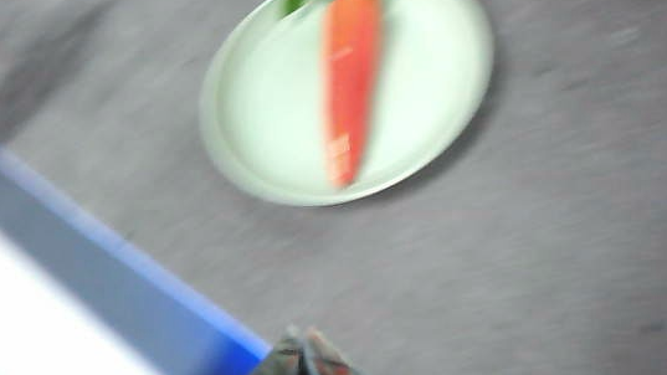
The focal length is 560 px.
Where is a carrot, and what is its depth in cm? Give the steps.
Position in the image: (352, 34)
Edges: (326, 86), (372, 86)
Apparent span = 372 - 326 = 46 px
True span ~ 3.3 cm
Distance = focal length * true span / apparent span = 560 * 3.3 / 46 = 40.2 cm
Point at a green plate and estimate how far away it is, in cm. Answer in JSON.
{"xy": [261, 108], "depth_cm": 43.4}
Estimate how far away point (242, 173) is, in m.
0.409
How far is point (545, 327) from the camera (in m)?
0.319
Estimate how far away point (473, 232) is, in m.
0.352
